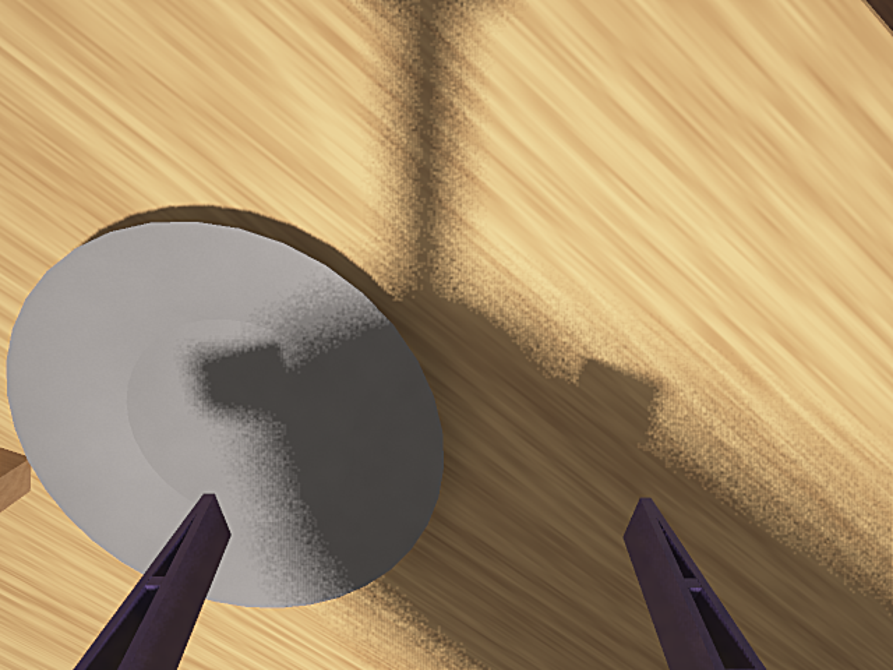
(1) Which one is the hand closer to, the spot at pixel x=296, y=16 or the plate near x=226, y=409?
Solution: plate near x=226, y=409
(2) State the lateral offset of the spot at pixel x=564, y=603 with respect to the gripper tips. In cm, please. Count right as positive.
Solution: 5.7
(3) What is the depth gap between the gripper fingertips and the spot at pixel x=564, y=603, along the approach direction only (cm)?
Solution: 3.3
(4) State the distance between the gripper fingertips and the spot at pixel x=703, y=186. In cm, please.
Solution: 12.6
